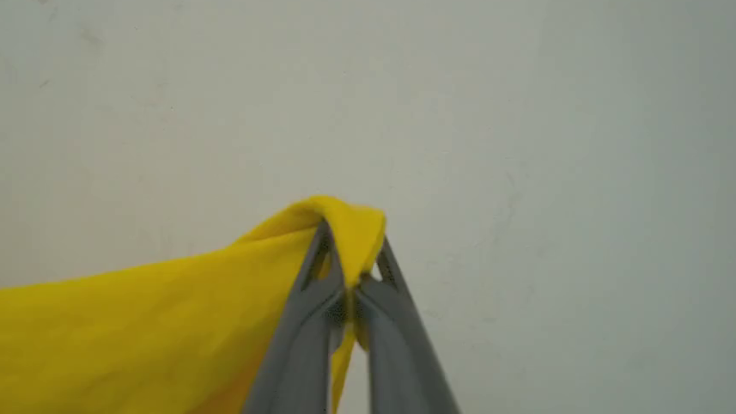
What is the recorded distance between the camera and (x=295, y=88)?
0.280m

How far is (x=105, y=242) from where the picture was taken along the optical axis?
0.297 meters

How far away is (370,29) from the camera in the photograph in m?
0.273

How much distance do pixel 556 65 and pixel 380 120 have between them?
0.118m

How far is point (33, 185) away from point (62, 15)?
12.3cm

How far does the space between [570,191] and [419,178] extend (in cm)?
9.8

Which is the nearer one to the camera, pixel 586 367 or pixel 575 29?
pixel 575 29

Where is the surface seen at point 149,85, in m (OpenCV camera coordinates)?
(-0.152, -0.084, 0.284)

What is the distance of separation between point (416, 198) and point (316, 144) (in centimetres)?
7.7

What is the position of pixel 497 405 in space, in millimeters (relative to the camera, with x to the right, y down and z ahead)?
(89, 137, 307)

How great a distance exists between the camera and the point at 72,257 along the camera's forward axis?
299mm

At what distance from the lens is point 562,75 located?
26.9 cm

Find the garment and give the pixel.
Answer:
[46, 353]

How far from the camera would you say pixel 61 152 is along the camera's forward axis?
0.951 ft

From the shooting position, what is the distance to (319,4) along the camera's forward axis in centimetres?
27.2

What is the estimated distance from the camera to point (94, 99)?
0.940 ft
